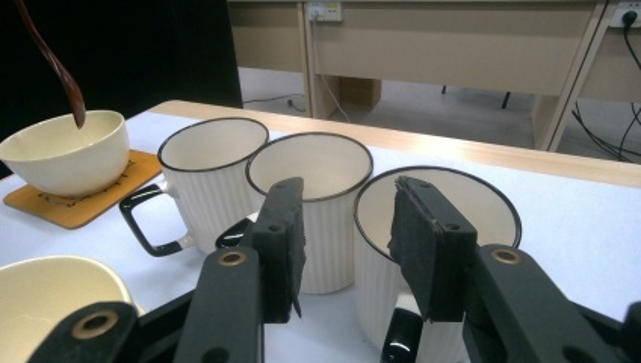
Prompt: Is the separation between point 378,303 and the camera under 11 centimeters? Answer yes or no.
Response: No.

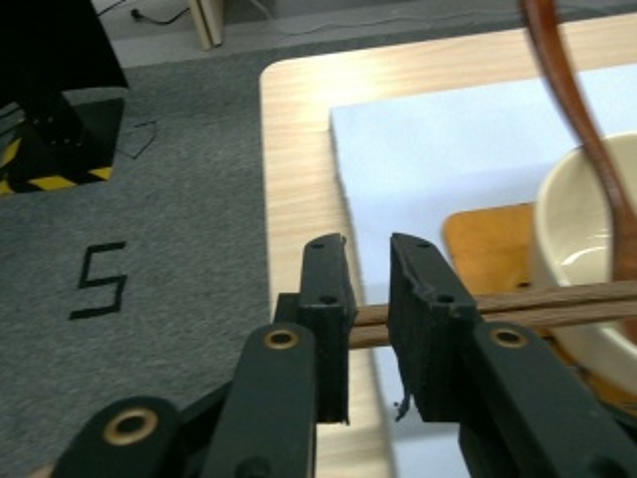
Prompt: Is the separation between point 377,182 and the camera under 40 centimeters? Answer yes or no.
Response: Yes.

